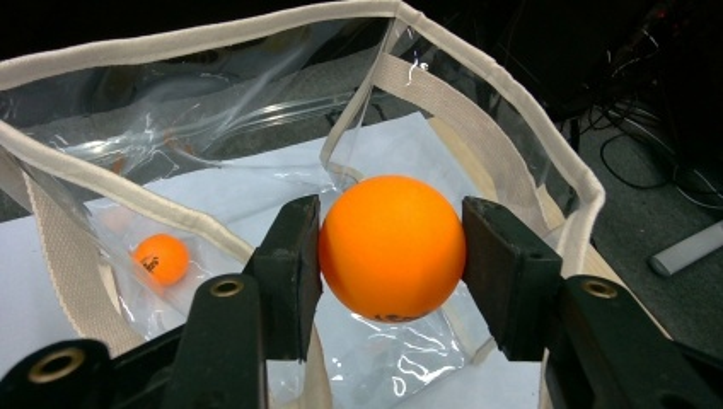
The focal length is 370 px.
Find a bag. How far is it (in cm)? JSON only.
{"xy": [174, 130], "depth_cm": 21.8}
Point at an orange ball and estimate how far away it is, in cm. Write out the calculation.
Location: (161, 251)
Edges: (146, 239), (182, 275)
Size in pixels = √((182 - 146)² + (275 - 239)²) = 51 px
Actual size ≈ 3.9 cm
Depth = focal length × actual size / size in pixels = 370 × 3.9 / 51 = 28.3 cm
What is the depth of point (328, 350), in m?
0.294
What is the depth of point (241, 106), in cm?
23.7
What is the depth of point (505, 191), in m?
0.222
